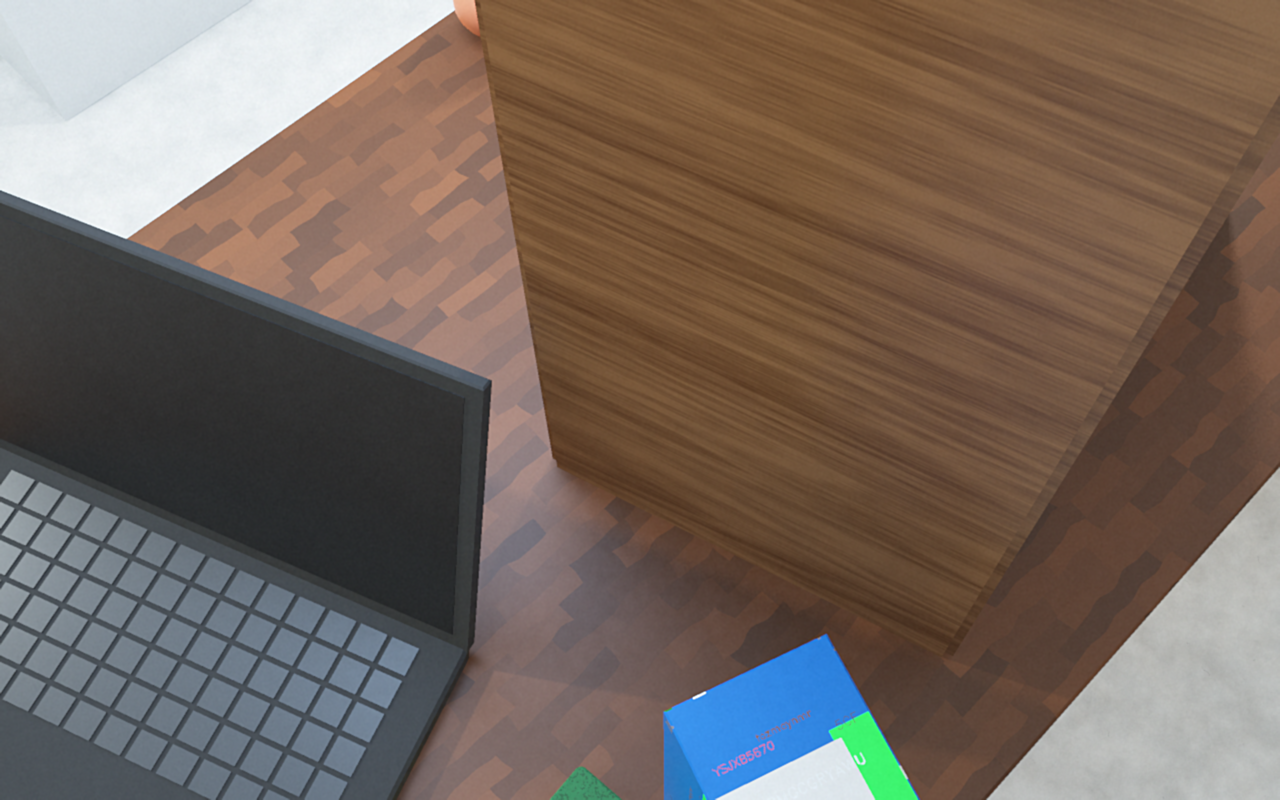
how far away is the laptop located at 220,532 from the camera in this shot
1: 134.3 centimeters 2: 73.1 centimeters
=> 2
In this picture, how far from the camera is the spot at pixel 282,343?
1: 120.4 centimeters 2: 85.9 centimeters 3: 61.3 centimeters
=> 3
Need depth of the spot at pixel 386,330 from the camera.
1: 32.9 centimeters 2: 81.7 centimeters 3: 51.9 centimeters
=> 2
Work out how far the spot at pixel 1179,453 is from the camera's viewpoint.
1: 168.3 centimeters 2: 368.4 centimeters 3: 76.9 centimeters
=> 3
